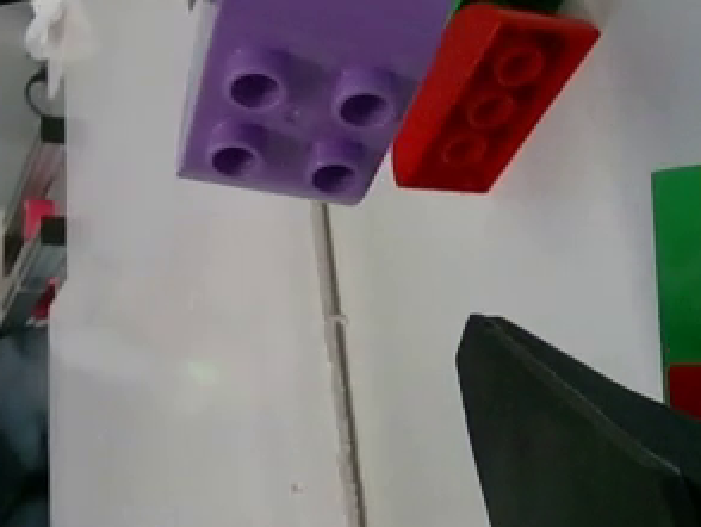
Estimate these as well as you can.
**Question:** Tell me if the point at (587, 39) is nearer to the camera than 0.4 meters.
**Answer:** Yes.

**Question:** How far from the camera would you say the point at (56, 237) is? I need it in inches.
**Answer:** 34 inches.

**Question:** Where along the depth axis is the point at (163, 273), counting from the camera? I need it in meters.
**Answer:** 0.58 meters.

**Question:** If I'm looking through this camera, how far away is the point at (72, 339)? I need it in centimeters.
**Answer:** 82 centimeters.

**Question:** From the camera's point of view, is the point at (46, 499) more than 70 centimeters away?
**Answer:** Yes.

